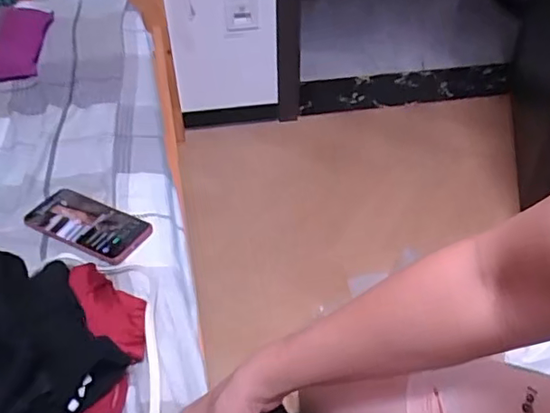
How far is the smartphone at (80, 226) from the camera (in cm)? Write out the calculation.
Opposite edges: (40, 202), (138, 246)
Real size parallel to the image plane ≈ 14.6 cm
Size in the image = √((138 − 40)² + (246 − 202)²) = 107 px
Focal length ≈ 540 px
Distance from the camera = focal length × real size / size in the image = 540 × 14.6 / 107 = 73.7 cm
